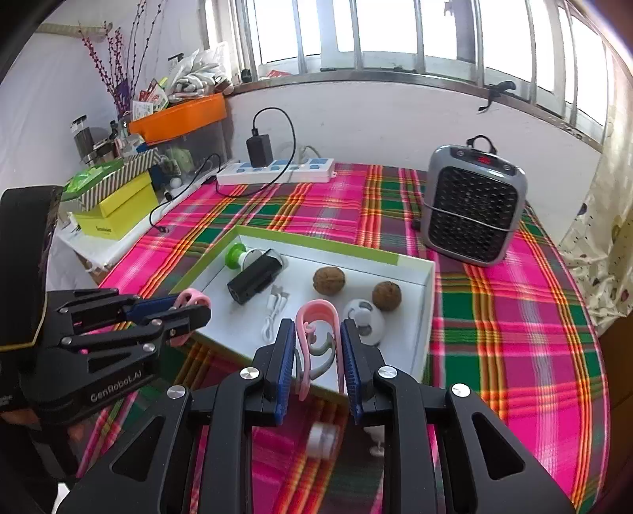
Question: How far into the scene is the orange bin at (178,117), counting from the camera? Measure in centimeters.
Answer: 41.5 centimeters

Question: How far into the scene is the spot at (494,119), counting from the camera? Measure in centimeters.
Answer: 34.9 centimeters

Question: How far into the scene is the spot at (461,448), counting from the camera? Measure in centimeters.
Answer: 4.3 centimeters

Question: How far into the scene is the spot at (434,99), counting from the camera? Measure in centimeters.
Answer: 38.5 centimeters

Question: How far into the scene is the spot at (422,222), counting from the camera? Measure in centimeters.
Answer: 27.0 centimeters

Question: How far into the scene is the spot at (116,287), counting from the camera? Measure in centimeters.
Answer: 28.6 centimeters

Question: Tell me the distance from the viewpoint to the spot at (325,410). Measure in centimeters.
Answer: 16.4 centimeters

